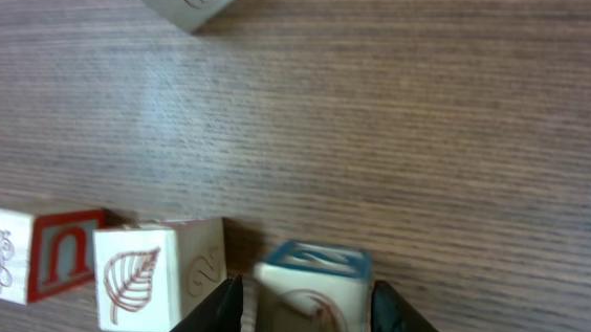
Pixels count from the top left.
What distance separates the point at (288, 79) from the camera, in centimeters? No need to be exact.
About 12 centimeters.
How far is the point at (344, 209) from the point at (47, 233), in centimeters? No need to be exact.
About 10 centimeters.
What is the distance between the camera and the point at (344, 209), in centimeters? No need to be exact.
About 12 centimeters.
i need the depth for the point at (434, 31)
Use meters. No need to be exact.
About 0.11 meters.
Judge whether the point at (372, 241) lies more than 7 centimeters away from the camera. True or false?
True.
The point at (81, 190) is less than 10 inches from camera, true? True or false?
True.
